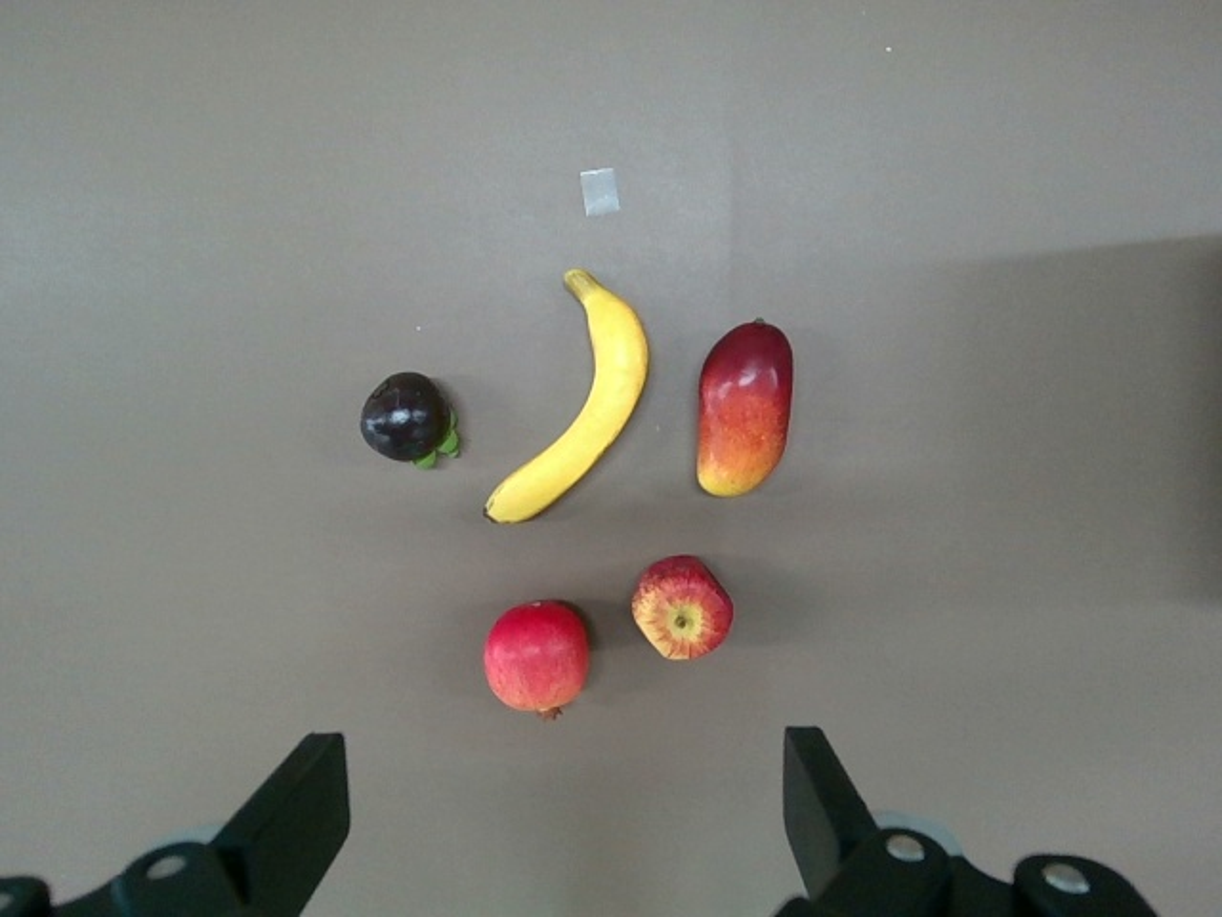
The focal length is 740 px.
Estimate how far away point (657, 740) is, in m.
0.59
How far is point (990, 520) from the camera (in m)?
0.55
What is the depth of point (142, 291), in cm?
54.3
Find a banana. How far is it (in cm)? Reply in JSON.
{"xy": [545, 478], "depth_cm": 52.3}
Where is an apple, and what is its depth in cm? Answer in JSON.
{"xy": [680, 602], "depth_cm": 50.8}
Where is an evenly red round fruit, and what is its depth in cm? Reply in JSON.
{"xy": [537, 648], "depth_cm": 52.0}
